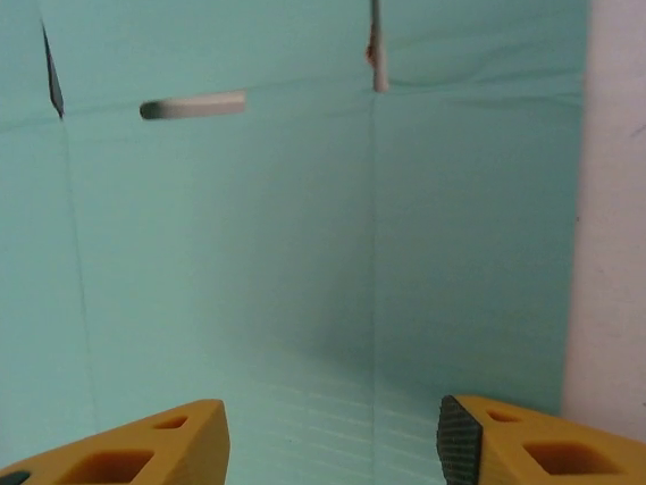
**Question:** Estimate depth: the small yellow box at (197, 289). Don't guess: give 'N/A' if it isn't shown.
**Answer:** N/A

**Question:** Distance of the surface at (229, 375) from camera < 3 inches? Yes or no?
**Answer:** no

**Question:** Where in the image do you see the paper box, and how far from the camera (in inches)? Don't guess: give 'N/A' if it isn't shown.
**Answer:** (315, 241), 3.9 inches

